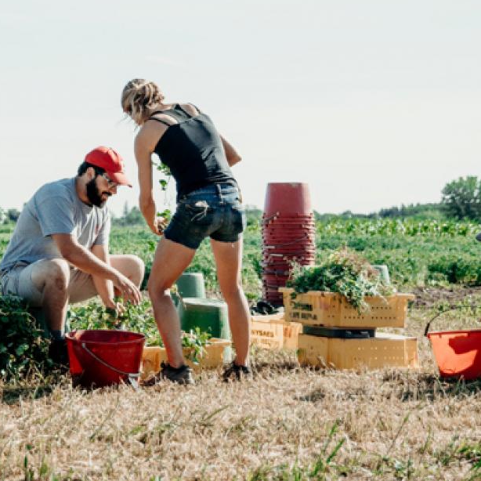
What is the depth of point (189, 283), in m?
7.496
